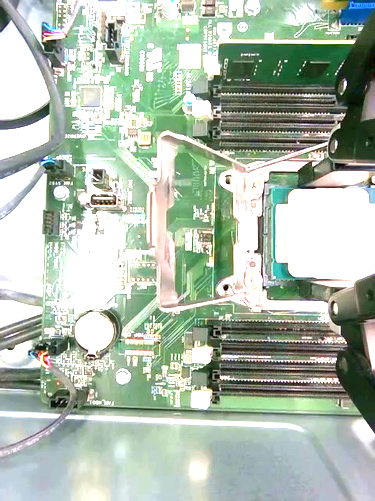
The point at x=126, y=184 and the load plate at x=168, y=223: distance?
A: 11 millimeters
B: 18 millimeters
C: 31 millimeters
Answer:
C: 31 millimeters
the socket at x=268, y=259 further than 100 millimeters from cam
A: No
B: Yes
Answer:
B: Yes
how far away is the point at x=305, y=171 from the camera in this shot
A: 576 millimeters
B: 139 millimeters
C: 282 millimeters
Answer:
B: 139 millimeters
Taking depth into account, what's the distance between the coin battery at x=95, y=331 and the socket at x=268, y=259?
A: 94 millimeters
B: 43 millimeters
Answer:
A: 94 millimeters
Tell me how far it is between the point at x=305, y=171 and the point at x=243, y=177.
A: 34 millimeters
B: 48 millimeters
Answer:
A: 34 millimeters
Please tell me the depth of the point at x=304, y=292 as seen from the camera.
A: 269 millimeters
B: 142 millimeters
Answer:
B: 142 millimeters
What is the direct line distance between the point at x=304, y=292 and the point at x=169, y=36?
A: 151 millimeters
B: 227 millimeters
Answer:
A: 151 millimeters
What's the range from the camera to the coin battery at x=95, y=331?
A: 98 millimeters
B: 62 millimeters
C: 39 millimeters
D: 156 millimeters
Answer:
D: 156 millimeters
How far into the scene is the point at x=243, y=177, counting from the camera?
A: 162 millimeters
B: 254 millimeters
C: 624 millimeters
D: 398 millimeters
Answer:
A: 162 millimeters
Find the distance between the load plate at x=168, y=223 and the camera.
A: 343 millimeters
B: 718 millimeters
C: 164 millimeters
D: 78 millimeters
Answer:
C: 164 millimeters
